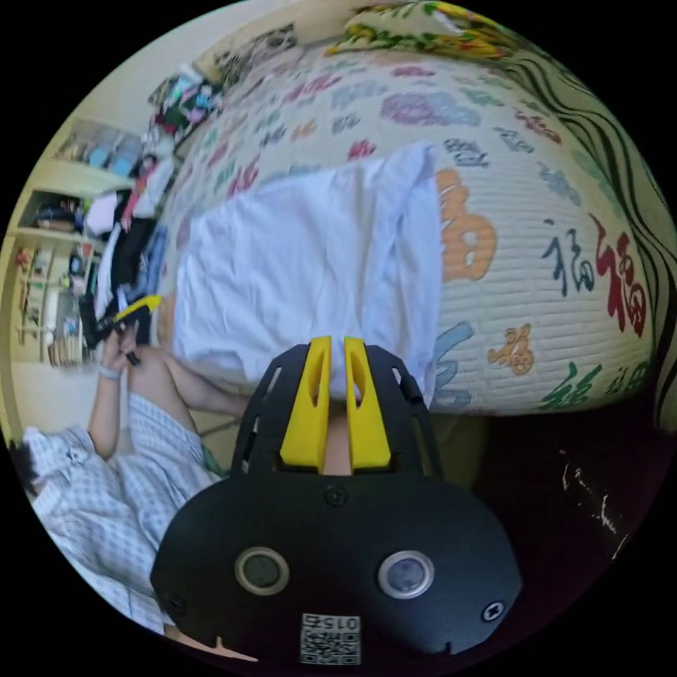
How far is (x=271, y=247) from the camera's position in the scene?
264 millimetres

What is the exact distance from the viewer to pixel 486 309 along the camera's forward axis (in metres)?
0.164

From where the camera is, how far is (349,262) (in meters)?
0.218

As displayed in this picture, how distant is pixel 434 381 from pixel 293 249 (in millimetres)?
240

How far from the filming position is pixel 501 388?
17.1 centimetres

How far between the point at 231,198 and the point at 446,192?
40.6cm

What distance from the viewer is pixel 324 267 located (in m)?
0.230

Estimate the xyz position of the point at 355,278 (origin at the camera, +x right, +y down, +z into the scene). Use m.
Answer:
(0.016, -0.074, 0.215)

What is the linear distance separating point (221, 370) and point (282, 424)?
0.349m

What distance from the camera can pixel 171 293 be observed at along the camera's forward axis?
0.421 m

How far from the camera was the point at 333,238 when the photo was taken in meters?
0.225

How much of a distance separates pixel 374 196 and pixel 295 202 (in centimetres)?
12.3

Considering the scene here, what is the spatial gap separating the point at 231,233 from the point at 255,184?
0.355 feet

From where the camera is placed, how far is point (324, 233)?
23.0 cm

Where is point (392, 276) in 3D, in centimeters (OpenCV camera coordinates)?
(5.5, -7.1, 20.0)

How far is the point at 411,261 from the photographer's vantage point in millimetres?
191

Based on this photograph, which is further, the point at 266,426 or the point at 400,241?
the point at 400,241

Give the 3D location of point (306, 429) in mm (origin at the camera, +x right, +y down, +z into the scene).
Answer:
(-12, 31, 67)

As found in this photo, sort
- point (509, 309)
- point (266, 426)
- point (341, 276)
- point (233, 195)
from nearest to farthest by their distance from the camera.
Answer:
point (266, 426) < point (509, 309) < point (341, 276) < point (233, 195)

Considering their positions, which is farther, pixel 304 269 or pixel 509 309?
pixel 304 269

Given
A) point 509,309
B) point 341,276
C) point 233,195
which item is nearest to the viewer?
point 509,309

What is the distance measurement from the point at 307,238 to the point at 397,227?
0.386ft

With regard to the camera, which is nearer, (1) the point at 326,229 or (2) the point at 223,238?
(1) the point at 326,229
